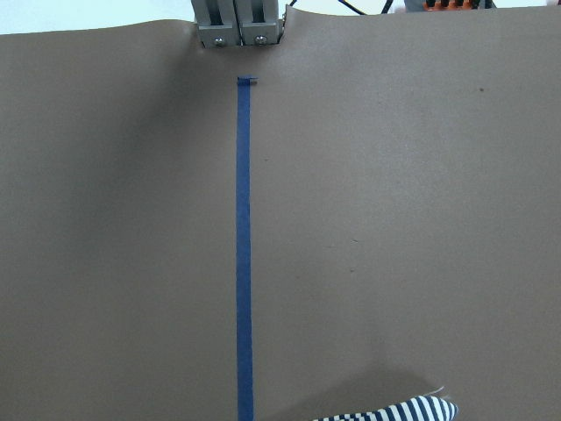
Query: Please compute the straight-line distance between the surface at (400, 315) and the surface at (128, 126). Use cm. Say it as you would aloud.
Result: twenty-four centimetres
Query: distance from camera to the surface at (128, 126), in cm? Say it as you would aloud.
Result: thirty-two centimetres
Query: Estimate the camera's range to the surface at (136, 126). Use cm. Say it as you would aloud.
Result: thirty-two centimetres
Query: How much distance separates the camera from the surface at (259, 395), in cm? Say it as you would aloud.
Result: twenty-six centimetres
Query: How far back from the lens is the surface at (80, 405), in cm? Say it as you would aloud.
Result: twenty-six centimetres
Query: At what distance from the camera does the surface at (400, 315) appear, in cm? Say it as you would aloud.
Result: twenty-seven centimetres
Query: Less than 13 centimetres from the camera: is that where the surface at (420, 119) is? Return a boolean.
Result: false
